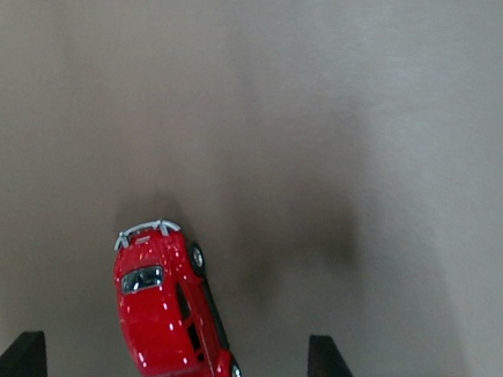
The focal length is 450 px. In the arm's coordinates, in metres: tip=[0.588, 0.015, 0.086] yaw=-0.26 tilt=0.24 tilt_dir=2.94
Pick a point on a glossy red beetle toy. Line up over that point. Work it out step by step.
Glossy red beetle toy: at (175, 323)
Spot straight below the gripper: (224, 275)
Gap right in the image: about -0.016 m
Gap up in the image: about -0.011 m
Image right, in the arm's axes = (cos(yaw), sin(yaw)) = (cos(-0.26), sin(-0.26)) = (0.966, -0.257)
Image up, in the arm's axes = (-sin(yaw), cos(yaw)) = (0.257, 0.966)
Move = gap right * image right + gap up * image up = -0.016 * (0.966, -0.257) + (-0.011) * (0.257, 0.966) = (-0.018, -0.007) m
New position = tip + move = (0.588, 0.015) + (-0.018, -0.007) = (0.570, 0.008) m
Distance to move = sqrt((-0.018)^2 + (-0.007)^2) = 0.019 m
Lined up before the move (within 0.02 m)? 0.019 < 0.02, so yes
